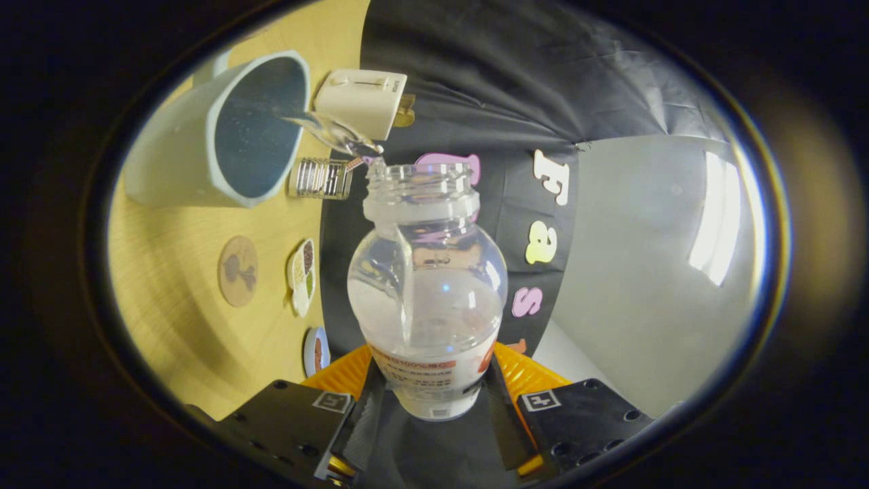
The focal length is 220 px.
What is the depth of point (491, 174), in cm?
96.7
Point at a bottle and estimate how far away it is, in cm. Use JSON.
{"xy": [426, 276], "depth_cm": 7.4}
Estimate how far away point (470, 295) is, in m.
0.08
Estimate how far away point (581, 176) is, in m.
1.31
